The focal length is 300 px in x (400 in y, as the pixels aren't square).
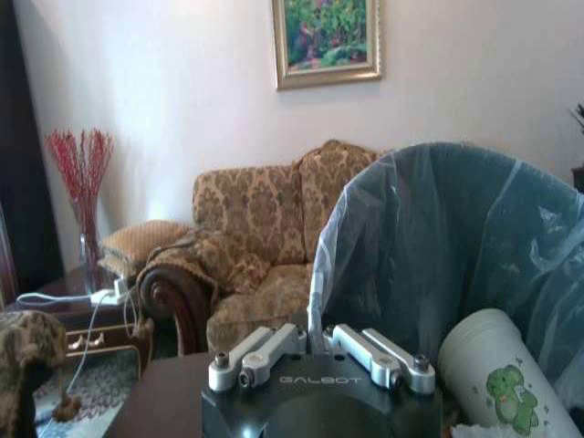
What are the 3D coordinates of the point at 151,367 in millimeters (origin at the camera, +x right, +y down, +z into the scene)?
(-499, 380, 1024)

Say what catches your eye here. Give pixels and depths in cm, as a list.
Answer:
- paper cup [497, 383]: 21.8 cm

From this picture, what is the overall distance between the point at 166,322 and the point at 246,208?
29.45 inches

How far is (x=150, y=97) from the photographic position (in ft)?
7.286

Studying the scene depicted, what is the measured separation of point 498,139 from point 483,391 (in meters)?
2.650

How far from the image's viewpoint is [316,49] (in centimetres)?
221.9

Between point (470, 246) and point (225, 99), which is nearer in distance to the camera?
point (470, 246)

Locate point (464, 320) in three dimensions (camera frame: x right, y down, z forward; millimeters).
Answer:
(145, 64, 252)

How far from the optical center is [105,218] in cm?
231.6

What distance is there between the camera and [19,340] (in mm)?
974

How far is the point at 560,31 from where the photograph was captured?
227.4 cm

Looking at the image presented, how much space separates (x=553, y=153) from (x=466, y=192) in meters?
2.923

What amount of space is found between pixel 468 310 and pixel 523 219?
0.234ft

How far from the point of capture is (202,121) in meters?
2.254

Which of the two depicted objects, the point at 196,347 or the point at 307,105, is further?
the point at 307,105

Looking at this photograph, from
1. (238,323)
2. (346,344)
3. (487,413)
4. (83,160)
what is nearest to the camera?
(346,344)

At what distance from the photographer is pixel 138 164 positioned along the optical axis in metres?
2.275

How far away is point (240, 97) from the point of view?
7.365 ft
